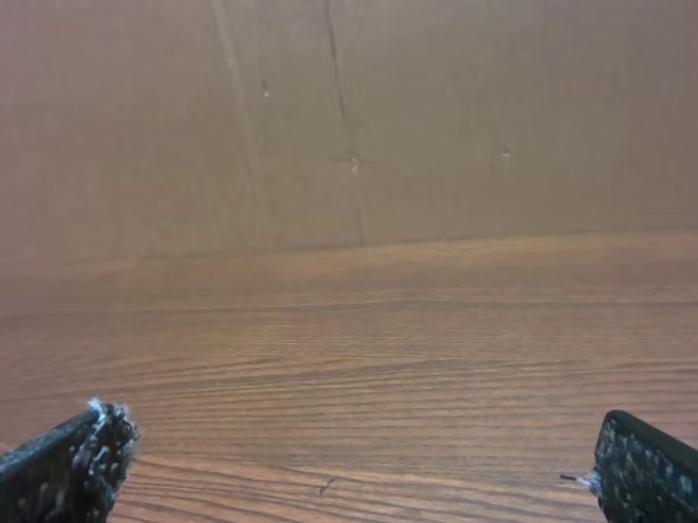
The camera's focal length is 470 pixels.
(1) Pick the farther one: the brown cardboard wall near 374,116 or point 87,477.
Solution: The brown cardboard wall near 374,116
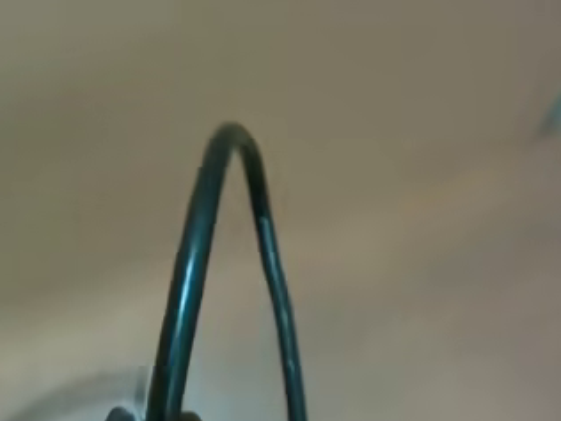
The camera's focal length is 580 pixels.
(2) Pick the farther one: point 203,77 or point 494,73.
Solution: Point 494,73
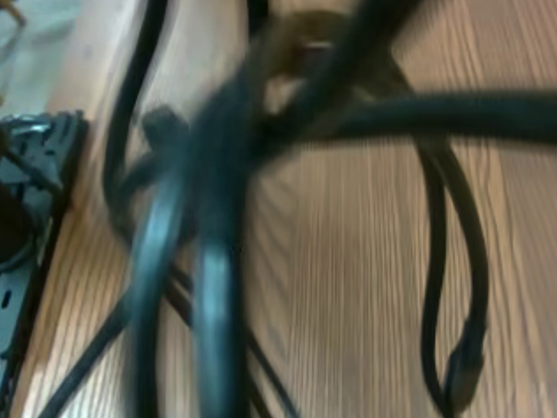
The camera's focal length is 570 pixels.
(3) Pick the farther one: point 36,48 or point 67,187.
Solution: Point 36,48
